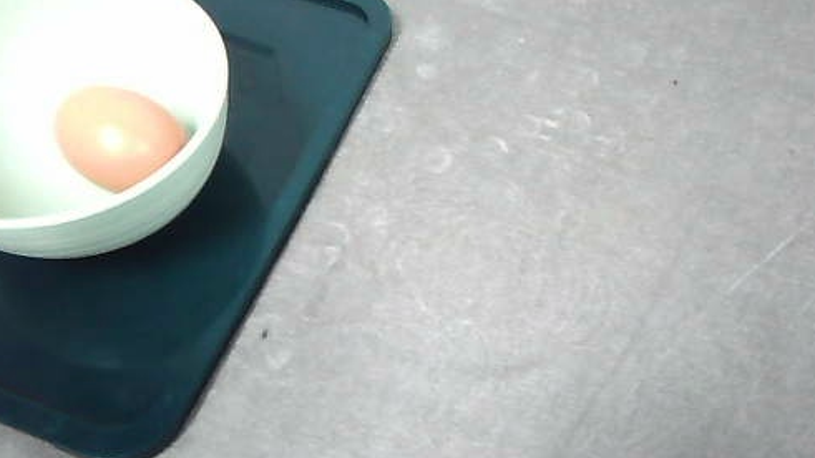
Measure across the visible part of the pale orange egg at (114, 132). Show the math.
Actual size: about 4.4 cm
Edges: (77, 170), (148, 98)
Apparent size = sqrt((148 - 77)^2 + (170 - 98)^2) = 101 px
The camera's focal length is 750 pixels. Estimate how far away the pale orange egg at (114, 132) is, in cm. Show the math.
Distance from the camera = focal length * actual size / apparent size = 750 * 4.4 / 101 = 32.7 cm
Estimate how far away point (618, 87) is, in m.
0.38
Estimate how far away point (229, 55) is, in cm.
37.7
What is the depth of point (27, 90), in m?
0.33
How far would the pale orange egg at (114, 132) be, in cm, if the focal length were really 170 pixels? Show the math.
Distance from the camera = focal length * actual size / apparent size = 170 * 4.4 / 101 = 7.4 cm
